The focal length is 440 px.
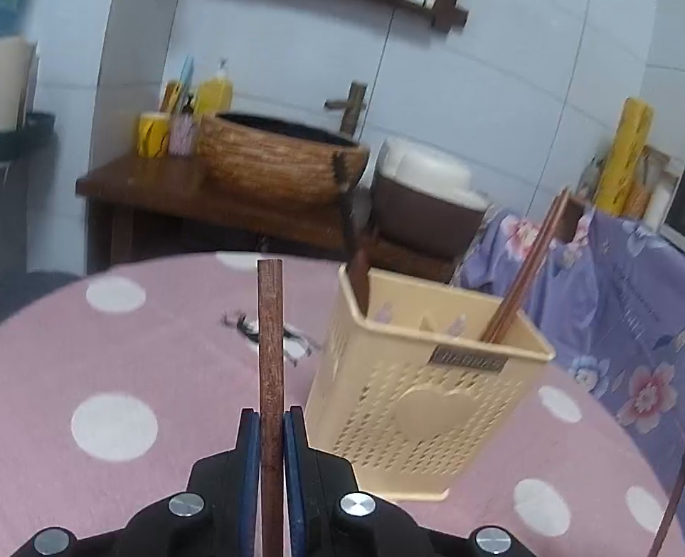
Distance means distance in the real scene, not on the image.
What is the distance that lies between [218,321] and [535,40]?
1.250m

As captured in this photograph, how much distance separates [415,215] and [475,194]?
0.449ft

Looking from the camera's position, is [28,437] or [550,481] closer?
[28,437]

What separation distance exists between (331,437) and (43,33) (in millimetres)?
951

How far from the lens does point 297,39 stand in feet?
3.527

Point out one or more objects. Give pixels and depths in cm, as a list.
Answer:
- brown chopstick (269, 343): 12.2 cm
- caddy (421, 402): 25.7 cm

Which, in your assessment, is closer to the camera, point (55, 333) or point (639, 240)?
point (55, 333)

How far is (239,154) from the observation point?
806mm

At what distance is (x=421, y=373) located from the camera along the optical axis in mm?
246

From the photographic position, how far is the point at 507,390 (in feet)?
0.869

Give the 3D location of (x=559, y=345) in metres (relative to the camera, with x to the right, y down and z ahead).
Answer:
(0.518, 0.146, 0.934)

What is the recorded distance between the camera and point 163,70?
1.068 m

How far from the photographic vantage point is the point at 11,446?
0.228 meters

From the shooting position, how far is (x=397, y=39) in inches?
43.01

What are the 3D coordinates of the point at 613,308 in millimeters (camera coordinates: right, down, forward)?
(695, 61, 955)

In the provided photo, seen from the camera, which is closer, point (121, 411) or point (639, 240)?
point (121, 411)

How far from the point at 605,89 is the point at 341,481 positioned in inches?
60.99

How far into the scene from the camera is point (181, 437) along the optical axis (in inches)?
11.89
